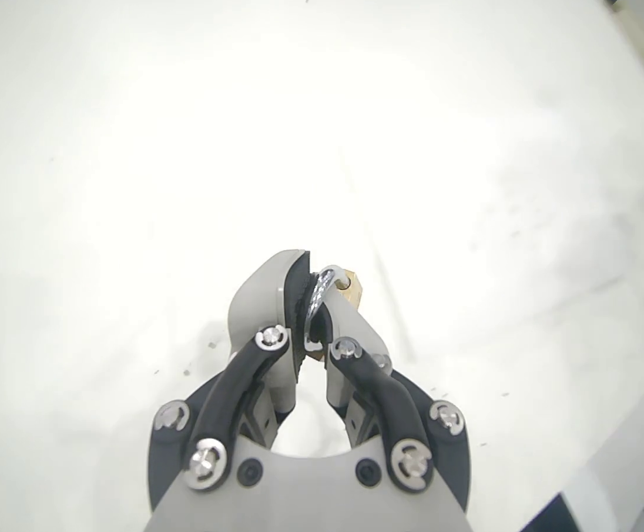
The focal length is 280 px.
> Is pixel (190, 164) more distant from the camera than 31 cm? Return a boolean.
False
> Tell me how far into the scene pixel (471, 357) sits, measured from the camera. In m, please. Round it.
0.24 m
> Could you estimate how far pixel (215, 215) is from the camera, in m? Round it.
0.21 m
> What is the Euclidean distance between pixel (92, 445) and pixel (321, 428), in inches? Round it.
6 in
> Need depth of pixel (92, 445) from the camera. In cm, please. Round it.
16 cm
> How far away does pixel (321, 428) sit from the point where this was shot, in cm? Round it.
20 cm
